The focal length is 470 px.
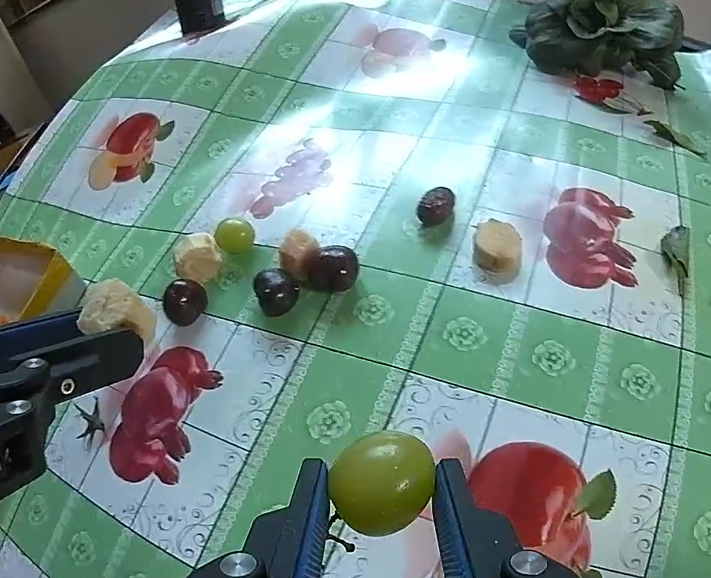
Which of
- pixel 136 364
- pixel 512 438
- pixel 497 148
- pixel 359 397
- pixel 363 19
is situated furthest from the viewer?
pixel 363 19

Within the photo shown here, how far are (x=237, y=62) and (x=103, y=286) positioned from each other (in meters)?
0.36

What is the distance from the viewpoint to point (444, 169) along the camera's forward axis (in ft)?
1.09

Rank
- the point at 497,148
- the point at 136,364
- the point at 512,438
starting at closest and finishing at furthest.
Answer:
the point at 136,364 → the point at 512,438 → the point at 497,148

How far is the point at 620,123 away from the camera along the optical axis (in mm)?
344

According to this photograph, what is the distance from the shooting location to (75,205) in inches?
15.43

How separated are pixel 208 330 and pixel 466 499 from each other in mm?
220

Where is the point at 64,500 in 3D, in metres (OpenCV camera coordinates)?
(-0.180, 0.121, 0.227)

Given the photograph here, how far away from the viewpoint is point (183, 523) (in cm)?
20.9

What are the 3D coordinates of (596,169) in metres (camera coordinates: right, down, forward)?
(0.176, -0.093, 0.311)

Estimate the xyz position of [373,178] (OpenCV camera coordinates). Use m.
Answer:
(0.013, -0.081, 0.337)

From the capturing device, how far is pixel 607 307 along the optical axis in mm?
242

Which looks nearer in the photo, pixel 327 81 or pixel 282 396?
pixel 282 396

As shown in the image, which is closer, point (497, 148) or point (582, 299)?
point (582, 299)

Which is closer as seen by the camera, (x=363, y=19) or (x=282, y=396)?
(x=282, y=396)

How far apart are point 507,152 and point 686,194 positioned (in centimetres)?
14.2

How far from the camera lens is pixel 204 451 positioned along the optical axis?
0.23m

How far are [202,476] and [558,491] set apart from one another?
0.18 meters

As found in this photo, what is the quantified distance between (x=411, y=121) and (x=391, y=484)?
331 millimetres

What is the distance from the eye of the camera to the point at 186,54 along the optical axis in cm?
44.5

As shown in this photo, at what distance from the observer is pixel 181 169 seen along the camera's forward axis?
1.301ft

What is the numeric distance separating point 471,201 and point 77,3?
184.1 centimetres

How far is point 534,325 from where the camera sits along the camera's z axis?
0.24 meters
